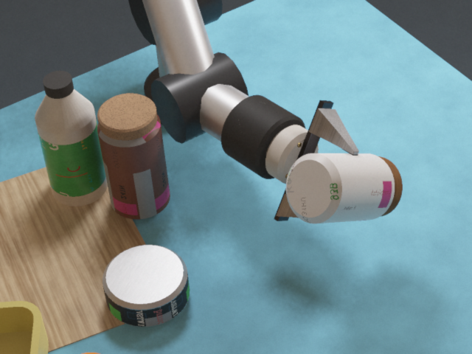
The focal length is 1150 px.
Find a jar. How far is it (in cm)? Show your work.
Pixel: (343, 187)
Opposite edges: (344, 153), (344, 221)
Span in the image = 221 - 153 = 68 px
True span ≈ 6.4 cm
Depth = focal length * true span / span in the image = 1150 * 6.4 / 68 = 108.2 cm
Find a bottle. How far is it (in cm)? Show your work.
Pixel: (70, 142)
Opposite edges: (41, 144), (96, 132)
Span in the image = sqrt((96 - 41)^2 + (144 - 132)^2) = 56 px
True span ≈ 6.0 cm
Depth = focal length * true span / span in the image = 1150 * 6.0 / 56 = 123.2 cm
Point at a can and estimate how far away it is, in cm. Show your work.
Pixel: (146, 285)
Opposite edges: (104, 294), (187, 277)
Span in the image = sqrt((187 - 104)^2 + (294 - 277)^2) = 85 px
True span ≈ 8.3 cm
Depth = focal length * true span / span in the image = 1150 * 8.3 / 85 = 112.3 cm
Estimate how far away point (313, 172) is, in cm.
106.1
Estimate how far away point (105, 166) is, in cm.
120.7
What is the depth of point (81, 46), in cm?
261.1
